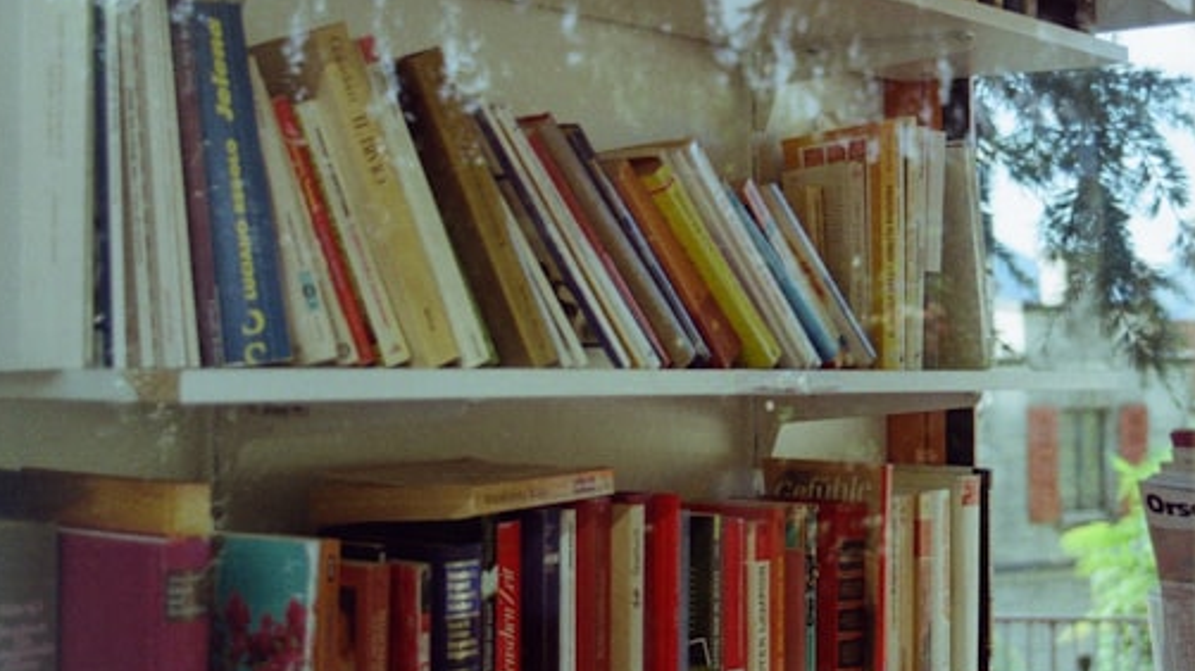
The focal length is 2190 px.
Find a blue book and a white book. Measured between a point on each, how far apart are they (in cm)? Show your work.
Blue book: at (229, 189), depth ~ 123.3 cm
White book: at (429, 222), depth ~ 133.2 cm
Gap in the image plane ~ 9.2 cm
Depth gap = 133.2 - 123.3 = 9.9 cm
Distance = sqrt(gap in the image plane**2 + depth gap**2) = sqrt(9.2**2 + 9.9**2) = 13.5 cm
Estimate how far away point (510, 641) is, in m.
1.41
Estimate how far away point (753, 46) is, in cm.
171.7
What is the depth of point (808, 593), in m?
1.68
